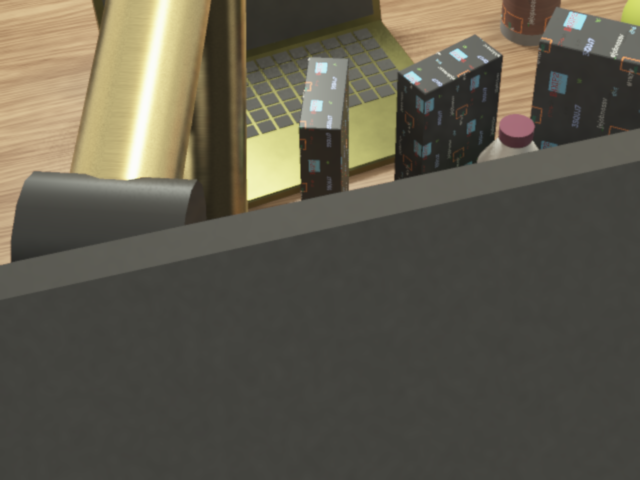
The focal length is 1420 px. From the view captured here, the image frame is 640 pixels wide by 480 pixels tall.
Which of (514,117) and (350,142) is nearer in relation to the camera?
(514,117)

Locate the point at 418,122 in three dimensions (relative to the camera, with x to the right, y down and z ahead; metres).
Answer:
(0.087, -0.103, 1.253)

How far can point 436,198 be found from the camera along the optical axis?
630 mm

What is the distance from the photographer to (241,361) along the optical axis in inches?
26.20

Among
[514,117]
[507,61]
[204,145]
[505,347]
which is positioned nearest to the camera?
[505,347]

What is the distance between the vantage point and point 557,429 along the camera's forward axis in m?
0.785

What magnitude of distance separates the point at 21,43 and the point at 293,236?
1.019m

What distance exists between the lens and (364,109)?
1458mm

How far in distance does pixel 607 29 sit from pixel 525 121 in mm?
105

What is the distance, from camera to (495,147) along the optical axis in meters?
1.241

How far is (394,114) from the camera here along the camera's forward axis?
1452 millimetres

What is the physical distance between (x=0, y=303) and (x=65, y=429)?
0.310ft

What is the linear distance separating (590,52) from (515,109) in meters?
0.276

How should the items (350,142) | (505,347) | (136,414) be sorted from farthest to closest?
(350,142)
(505,347)
(136,414)

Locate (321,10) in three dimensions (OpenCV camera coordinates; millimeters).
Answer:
(2, -246, 1528)

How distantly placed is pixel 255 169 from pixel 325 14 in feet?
0.751

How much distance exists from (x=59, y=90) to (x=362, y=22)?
0.335m

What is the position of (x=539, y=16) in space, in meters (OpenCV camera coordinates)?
(0.234, -0.238, 1.516)

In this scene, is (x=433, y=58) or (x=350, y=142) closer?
(x=433, y=58)

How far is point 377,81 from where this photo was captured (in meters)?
1.487

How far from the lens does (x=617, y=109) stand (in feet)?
4.033

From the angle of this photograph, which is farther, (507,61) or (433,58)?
(507,61)

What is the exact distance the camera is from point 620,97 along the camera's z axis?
3.999 ft
